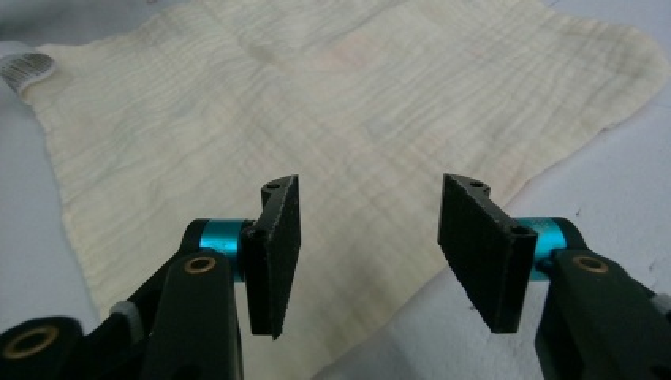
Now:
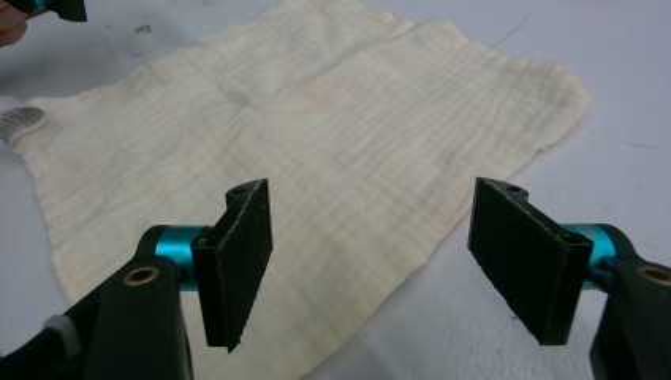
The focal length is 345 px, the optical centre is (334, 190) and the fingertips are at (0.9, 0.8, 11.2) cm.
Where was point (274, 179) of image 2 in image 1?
[298, 146]
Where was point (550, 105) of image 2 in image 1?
[620, 75]
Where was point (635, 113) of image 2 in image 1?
out of view
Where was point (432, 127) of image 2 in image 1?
[478, 96]
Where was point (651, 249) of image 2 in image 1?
out of view
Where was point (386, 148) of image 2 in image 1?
[425, 117]
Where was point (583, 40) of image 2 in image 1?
out of view
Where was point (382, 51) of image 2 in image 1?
[423, 6]
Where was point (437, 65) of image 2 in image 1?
[486, 25]
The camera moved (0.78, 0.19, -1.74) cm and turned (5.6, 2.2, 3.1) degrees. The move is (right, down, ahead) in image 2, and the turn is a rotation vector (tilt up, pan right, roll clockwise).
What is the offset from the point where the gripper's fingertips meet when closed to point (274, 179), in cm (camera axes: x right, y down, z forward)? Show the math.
In image 1: (298, 146)
Lens distortion: small
With the camera's turn undone = (298, 146) rotated by (-5.6, -2.2, -3.1) degrees = (283, 182)
Shift in x = 283 - 274 = 9 px, too small to triangulate
Depth by eye ~ 19.4 cm
Right of the camera = (x - centre x) * depth / focal length = (274 - 334) * 19.4 / 345 = -3.4 cm
Down from the camera = (y - centre y) * depth / focal length = (179 - 190) * 19.4 / 345 = -0.6 cm
From the fingertips = (right, down, depth) - fingertips = (-3.4, -0.6, 19.4) - (0.9, 0.8, 11.2) = (-4.3, -1.4, 8.2) cm
Would the fingertips close on that exact spot? no
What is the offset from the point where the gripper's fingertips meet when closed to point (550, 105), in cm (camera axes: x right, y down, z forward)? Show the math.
In image 1: (620, 75)
Lens distortion: small
With the camera's turn undone = (620, 75) rotated by (-5.6, -2.2, -3.1) degrees = (585, 100)
Shift in x = 585 - 550 = 35 px
Pixels from centre = 585 - 334 = 251 px
Depth = (focal length * move right - pixels from centre * move ahead) / shift = (345 * 0.78 - 251 * (-1.74)) / 35 = (269.1 - (-436.74)) / 35 = 705.84 / 35 = 20.2 cm
Right of the camera ~ 12.8 cm
Down from the camera ~ -5.1 cm
From the fingertips = (right, down, depth) - fingertips = (12.8, -5.1, 20.2) - (0.9, 0.8, 11.2) = (11.9, -5.9, 9.0) cm
Would the fingertips close on that exact spot? no
